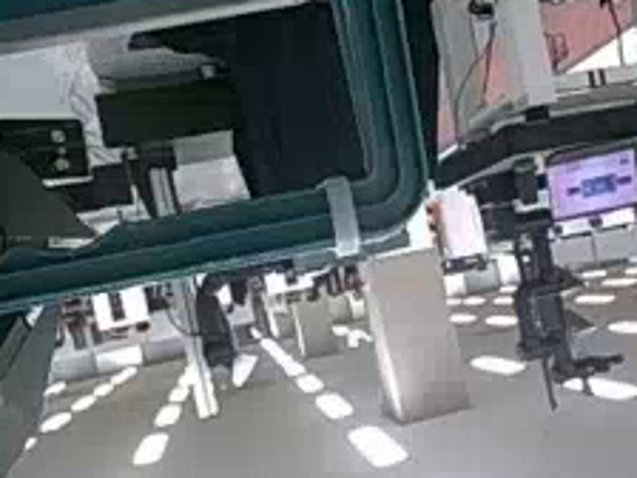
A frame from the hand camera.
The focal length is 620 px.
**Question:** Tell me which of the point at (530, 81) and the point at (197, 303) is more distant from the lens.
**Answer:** The point at (197, 303).

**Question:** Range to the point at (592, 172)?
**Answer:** About 2.06 metres.

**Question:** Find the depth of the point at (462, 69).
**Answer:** About 2.27 metres.

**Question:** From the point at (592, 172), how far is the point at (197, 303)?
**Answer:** About 1.69 metres.

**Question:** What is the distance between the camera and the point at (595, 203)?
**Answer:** About 2.09 metres.

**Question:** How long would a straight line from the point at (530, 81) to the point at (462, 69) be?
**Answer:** About 0.42 metres.

